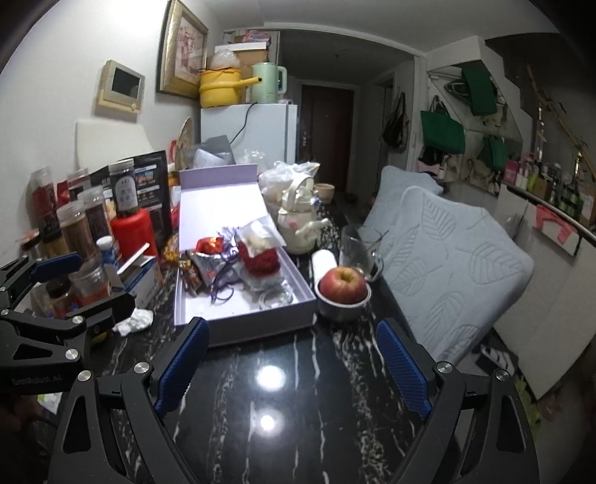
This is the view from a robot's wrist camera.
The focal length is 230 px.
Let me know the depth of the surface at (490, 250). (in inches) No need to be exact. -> 13 in or so.
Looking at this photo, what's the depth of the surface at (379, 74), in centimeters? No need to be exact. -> It's roughly 216 cm from the lens.
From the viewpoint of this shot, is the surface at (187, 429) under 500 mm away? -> Yes
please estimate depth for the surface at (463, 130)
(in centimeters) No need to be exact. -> It's roughly 137 cm from the lens.
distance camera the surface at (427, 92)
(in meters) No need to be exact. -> 1.37 m.
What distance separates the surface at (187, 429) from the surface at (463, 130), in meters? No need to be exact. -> About 2.37 m apart.
